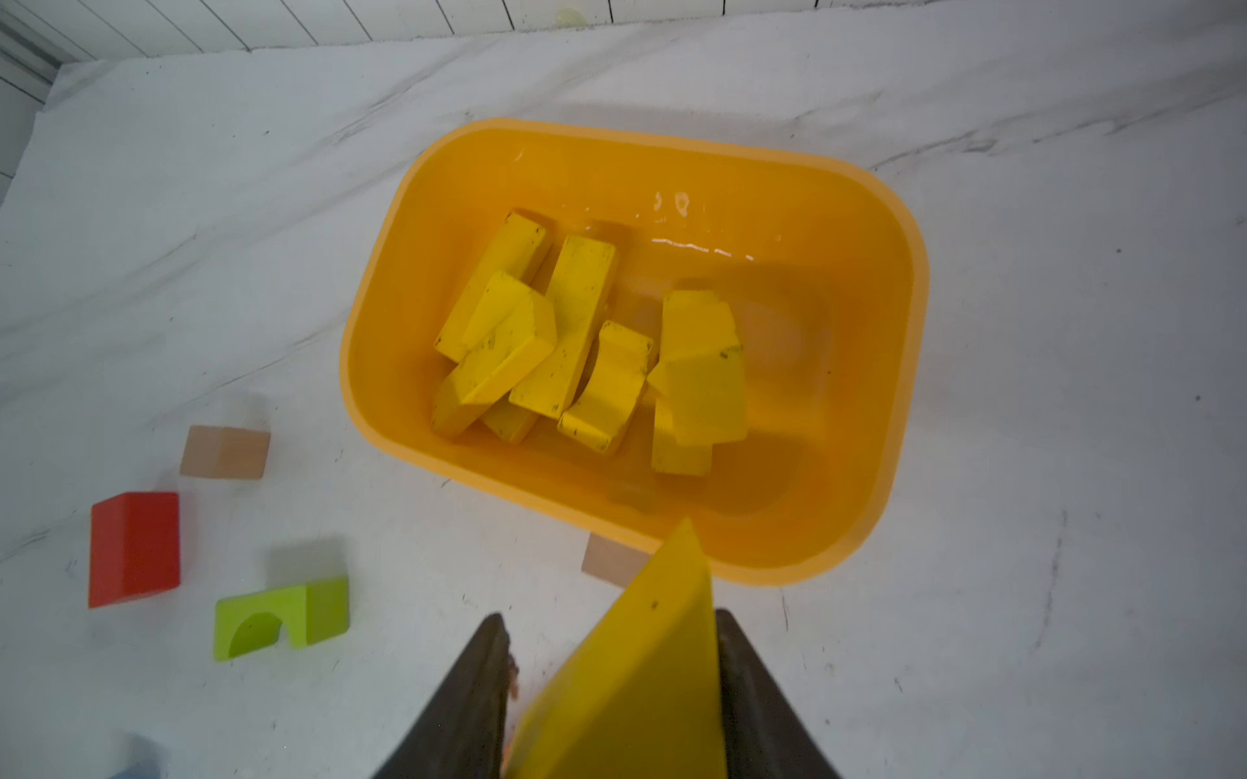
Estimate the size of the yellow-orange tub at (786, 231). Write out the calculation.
True span ≈ 25.1 cm
Opposite edges: (381, 230), (906, 413)
Span in pixels = √((906 - 381)² + (413 - 230)²) = 556 px
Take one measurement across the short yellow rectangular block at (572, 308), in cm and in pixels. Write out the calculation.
True span ≈ 9.2 cm
Opposite edges: (536, 412), (596, 240)
Span in pixels = √((596 - 536)² + (412 - 240)²) = 182 px
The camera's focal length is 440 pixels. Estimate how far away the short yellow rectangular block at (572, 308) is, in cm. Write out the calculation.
Depth = focal length × true span / span in pixels = 440 × 9.2 / 182 = 22.2 cm
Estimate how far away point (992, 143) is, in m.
0.233
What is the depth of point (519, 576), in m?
0.241
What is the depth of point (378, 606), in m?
0.255
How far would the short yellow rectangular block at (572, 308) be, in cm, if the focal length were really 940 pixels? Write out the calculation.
Depth = focal length × true span / span in pixels = 940 × 9.2 / 182 = 47.5 cm
